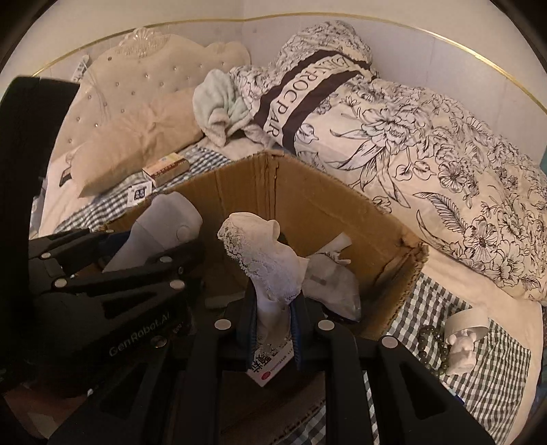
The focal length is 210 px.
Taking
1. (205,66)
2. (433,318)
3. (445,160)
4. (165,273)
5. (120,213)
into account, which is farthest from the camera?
(205,66)

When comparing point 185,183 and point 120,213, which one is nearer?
point 185,183

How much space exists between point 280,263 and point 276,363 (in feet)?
0.340

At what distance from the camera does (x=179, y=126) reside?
0.534 meters

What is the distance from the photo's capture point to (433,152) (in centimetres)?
30.1

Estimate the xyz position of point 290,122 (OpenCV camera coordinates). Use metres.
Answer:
(0.035, -0.227, 0.404)

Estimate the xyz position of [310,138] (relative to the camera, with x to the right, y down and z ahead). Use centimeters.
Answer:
(7.4, -18.2, 38.7)

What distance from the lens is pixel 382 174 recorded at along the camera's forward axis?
0.340 metres

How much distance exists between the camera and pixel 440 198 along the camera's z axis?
0.292 metres

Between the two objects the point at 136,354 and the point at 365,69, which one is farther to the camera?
the point at 365,69

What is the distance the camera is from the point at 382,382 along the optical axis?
49 millimetres

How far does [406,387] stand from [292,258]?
79 millimetres

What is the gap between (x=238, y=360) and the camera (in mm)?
63

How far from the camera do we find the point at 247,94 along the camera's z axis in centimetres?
46.3

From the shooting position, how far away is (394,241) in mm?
179

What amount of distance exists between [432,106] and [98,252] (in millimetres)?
659

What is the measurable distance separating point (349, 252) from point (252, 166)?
0.520 ft

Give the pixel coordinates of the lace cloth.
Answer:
(263, 253)
